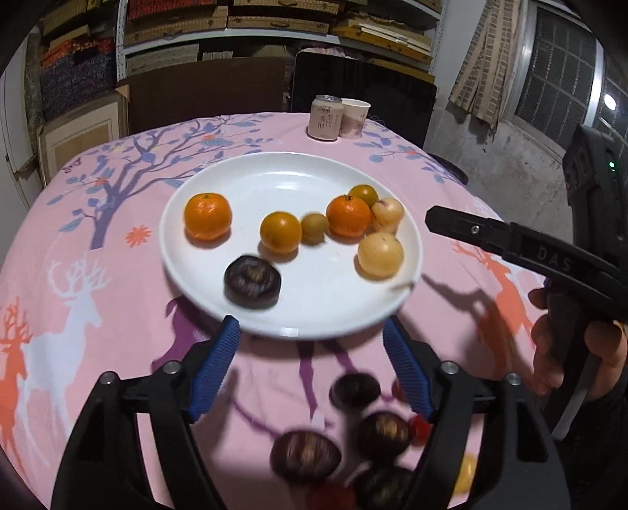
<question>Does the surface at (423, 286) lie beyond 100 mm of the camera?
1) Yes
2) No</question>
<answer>1) Yes</answer>
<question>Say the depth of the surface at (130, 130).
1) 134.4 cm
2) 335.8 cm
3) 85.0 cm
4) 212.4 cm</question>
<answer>3) 85.0 cm</answer>
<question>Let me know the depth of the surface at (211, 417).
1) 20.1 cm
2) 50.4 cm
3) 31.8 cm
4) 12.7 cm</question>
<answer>4) 12.7 cm</answer>
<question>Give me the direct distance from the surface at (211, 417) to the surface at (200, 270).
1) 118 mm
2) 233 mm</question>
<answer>1) 118 mm</answer>
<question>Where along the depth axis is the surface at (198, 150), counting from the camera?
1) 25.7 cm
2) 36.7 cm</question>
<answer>2) 36.7 cm</answer>
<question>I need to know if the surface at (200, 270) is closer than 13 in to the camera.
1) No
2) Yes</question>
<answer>2) Yes</answer>
